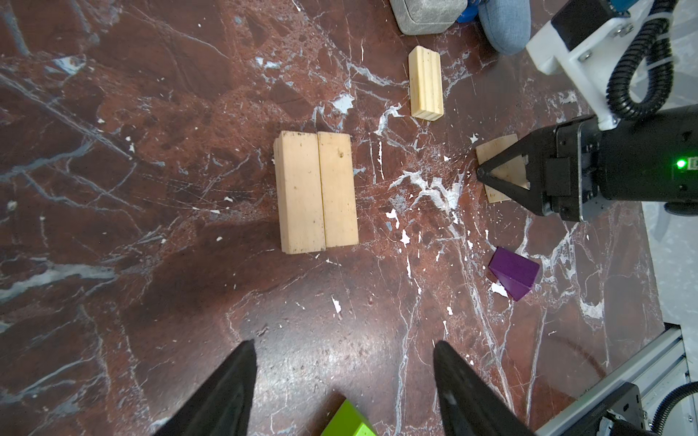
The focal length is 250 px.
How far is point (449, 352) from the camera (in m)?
0.083
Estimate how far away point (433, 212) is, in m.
0.241
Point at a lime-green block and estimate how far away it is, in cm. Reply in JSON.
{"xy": [345, 418], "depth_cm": 17.4}
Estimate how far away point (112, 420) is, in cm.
13.6
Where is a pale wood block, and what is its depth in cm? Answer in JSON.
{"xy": [296, 156], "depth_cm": 16.2}
